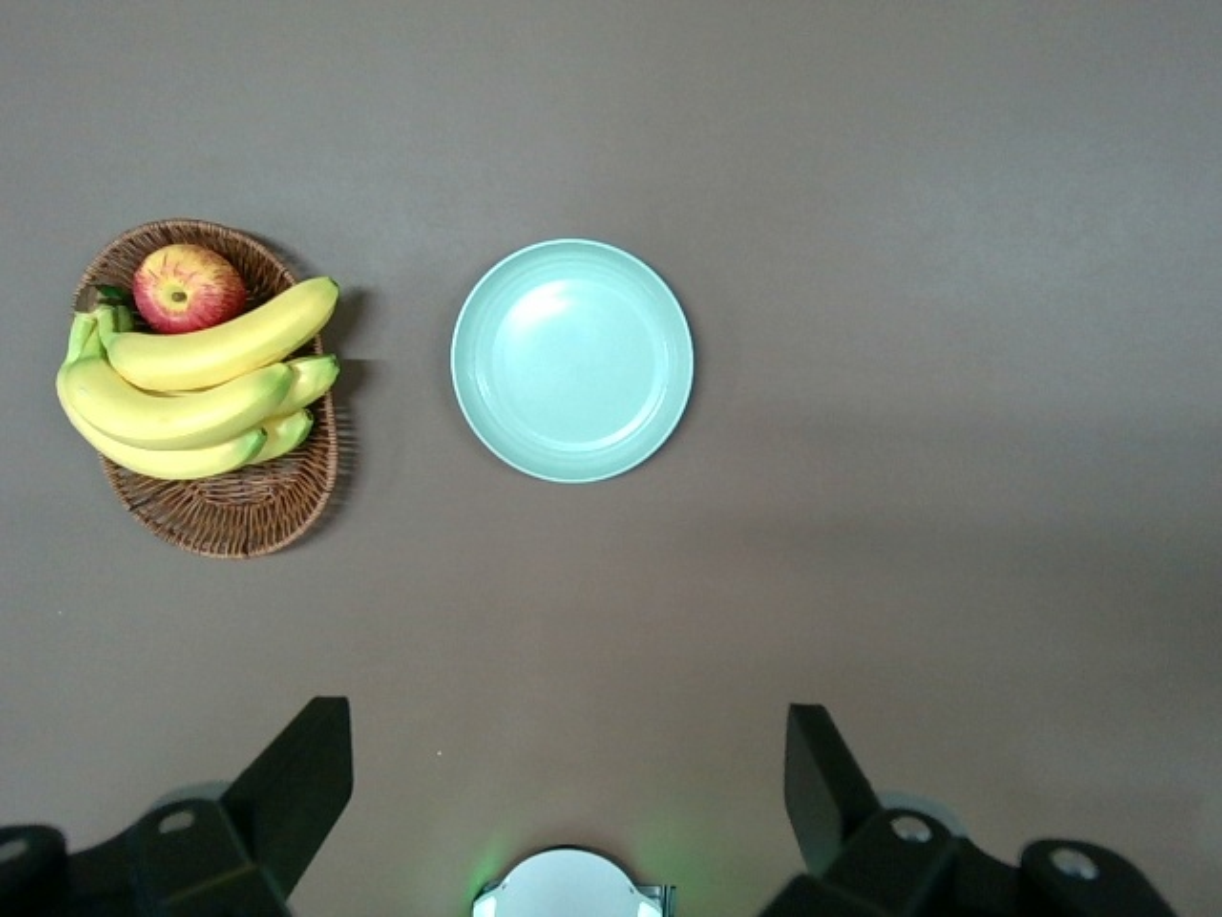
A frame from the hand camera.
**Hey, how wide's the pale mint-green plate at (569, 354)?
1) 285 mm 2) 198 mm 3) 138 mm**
2

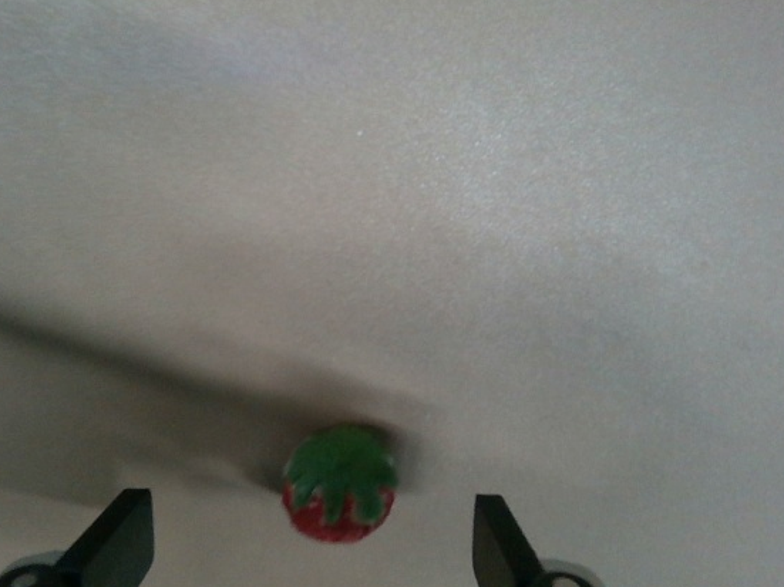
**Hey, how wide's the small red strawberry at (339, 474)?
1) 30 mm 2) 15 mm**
1

